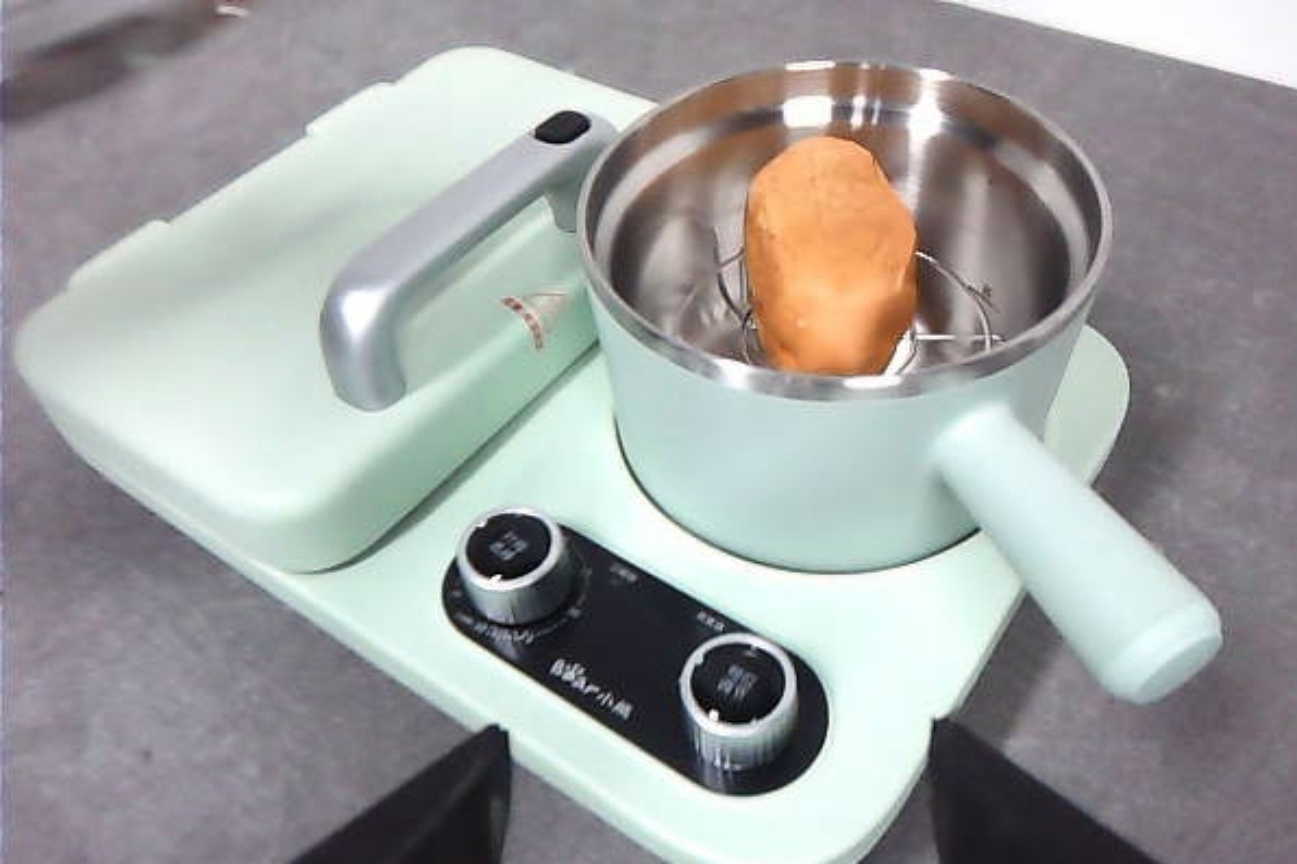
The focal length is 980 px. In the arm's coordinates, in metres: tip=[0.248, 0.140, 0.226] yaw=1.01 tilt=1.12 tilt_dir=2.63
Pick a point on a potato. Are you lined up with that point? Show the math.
Potato: pixel (830, 249)
Going straight down, the gripper lands: below the picture
Error right in the picture ≈ 0.027 m
Error up in the picture ≈ 0.193 m
Picture right, in the arm's axes = (cos(yaw), sin(yaw)) = (cos(1.01), sin(1.01)) = (0.532, 0.847)
Picture up, in the arm's axes = (-sin(yaw), cos(yaw)) = (-0.847, 0.532)
Move = error right × picture right + error up × picture up = 0.027 × (0.532, 0.847) + 0.193 × (-0.847, 0.532) = (-0.149, 0.126) m
Goal = tip + move = (0.248, 0.140) + (-0.149, 0.126) = (0.099, 0.266) m
Distance to move = √((-0.149)² + 0.126²) = 0.195 m
Lined up (within 0.02 m)? 0.195 ≥ 0.02, so no
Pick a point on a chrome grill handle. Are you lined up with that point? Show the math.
Chrome grill handle: pixel (451, 223)
Going straight down, the gripper lands: below the picture
Error right in the picture ≈ -0.093 m
Error up in the picture ≈ 0.226 m
Picture right, in the arm's axes = (cos(yaw), sin(yaw)) = (cos(1.01), sin(1.01)) = (0.532, 0.847)
Picture up, in the arm's axes = (-sin(yaw), cos(yaw)) = (-0.847, 0.532)
Move = error right × picture right + error up × picture up = -0.093 × (0.532, 0.847) + 0.226 × (-0.847, 0.532) = (-0.241, 0.041) m
Goal = tip + move = (0.248, 0.140) + (-0.241, 0.041) = (0.007, 0.181) m
Distance to move = √((-0.241)² + 0.041²) = 0.244 m
Lined up (within 0.02 m)? 0.244 ≥ 0.02, so no
